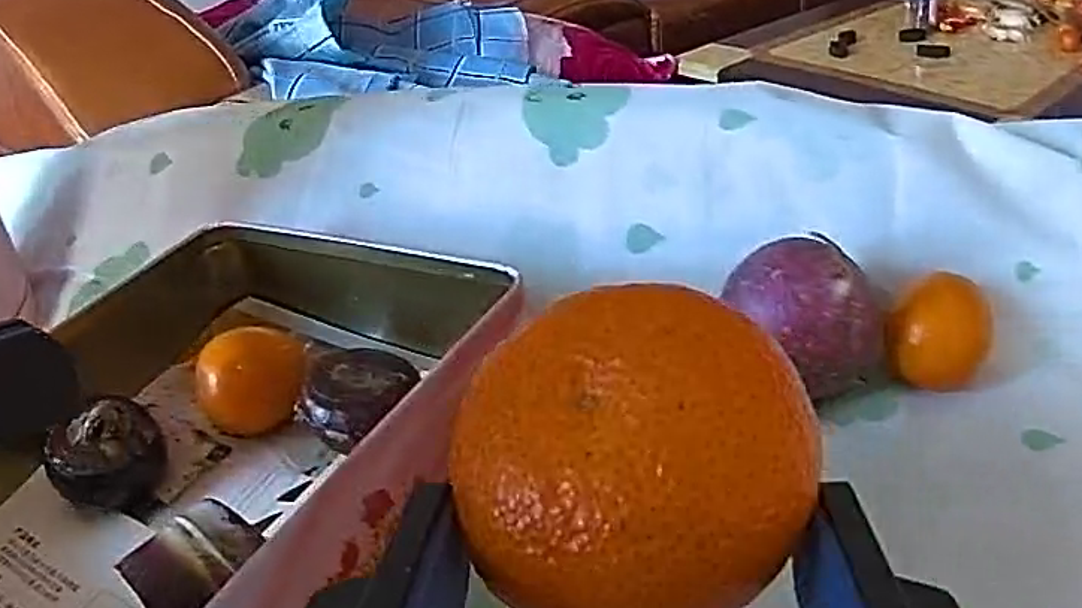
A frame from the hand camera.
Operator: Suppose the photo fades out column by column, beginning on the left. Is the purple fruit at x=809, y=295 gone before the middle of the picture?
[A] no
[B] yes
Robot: [A]
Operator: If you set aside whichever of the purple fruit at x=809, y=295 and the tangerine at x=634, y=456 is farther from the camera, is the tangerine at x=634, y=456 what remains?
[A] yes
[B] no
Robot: [A]
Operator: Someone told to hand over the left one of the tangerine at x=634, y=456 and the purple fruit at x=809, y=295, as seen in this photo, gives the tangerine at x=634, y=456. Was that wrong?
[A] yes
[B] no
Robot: [B]
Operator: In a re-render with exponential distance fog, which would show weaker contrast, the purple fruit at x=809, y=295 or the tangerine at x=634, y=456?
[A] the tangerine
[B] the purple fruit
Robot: [B]
